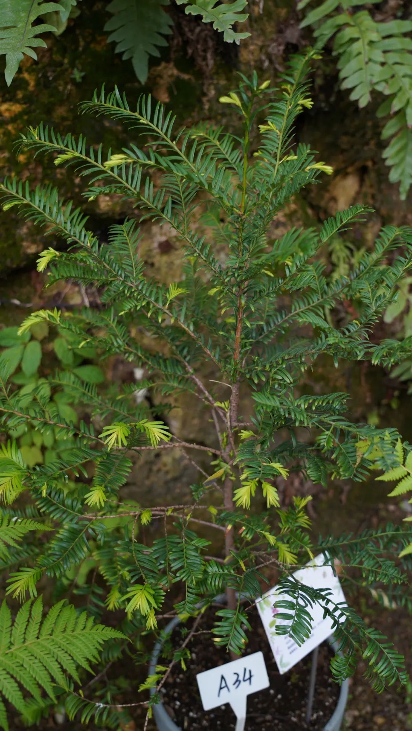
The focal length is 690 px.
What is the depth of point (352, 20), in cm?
78.5
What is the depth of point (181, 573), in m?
0.522
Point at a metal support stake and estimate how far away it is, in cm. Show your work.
Pixel: (312, 684)
Opposite edges: (307, 723), (316, 647)
Apparent span = sqrt((316 - 307)^2 + (723 - 647)^2) = 77 px
True span ≈ 7.7 cm
Depth = focal length * true span / apparent span = 690 * 7.7 / 77 = 69.0 cm
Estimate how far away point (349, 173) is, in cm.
94.5
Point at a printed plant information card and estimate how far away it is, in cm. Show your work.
Pixel: (319, 625)
Opposite edges: (277, 664), (323, 557)
Apparent span = sqrt((323 - 277)^2 + (664 - 557)^2) = 116 px
True span ≈ 11.2 cm
Depth = focal length * true span / apparent span = 690 * 11.2 / 116 = 66.6 cm
